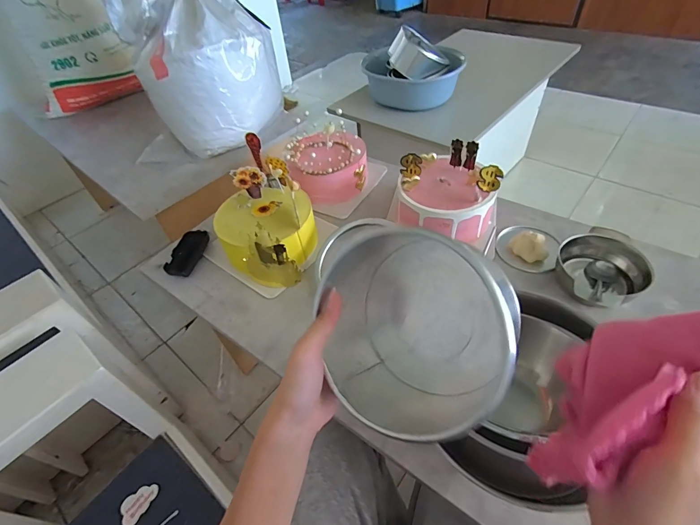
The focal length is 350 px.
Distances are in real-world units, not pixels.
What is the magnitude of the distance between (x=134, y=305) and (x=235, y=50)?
0.922 m

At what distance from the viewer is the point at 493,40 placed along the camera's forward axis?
143.1 centimetres

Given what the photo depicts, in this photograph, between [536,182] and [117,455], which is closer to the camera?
[117,455]

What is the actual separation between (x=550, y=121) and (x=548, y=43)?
27.86 inches

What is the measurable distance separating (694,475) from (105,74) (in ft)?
5.249

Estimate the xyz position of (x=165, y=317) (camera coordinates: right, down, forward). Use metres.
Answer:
(-0.650, 0.195, 1.244)

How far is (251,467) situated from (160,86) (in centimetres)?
95.1

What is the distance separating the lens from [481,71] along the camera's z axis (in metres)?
1.494

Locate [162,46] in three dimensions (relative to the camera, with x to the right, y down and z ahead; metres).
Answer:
(-0.442, -0.511, 0.835)

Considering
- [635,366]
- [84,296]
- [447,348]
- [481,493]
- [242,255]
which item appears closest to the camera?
[635,366]

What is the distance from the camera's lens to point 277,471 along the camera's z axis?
27.5 centimetres

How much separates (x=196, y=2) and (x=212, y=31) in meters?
0.089

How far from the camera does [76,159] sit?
1.086 meters

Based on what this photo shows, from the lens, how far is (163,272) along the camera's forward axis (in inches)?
26.43

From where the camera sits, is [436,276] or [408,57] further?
[408,57]

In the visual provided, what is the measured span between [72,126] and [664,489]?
1655mm

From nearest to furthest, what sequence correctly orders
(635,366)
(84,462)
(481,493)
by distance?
1. (635,366)
2. (481,493)
3. (84,462)

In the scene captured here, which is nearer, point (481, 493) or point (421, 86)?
point (481, 493)

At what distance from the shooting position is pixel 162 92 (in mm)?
906

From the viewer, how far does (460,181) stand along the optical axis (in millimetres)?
654

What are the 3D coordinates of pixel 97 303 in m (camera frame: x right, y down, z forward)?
(-0.901, 0.148, 1.259)

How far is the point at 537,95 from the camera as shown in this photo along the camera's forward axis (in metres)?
1.398

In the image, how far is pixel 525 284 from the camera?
572mm
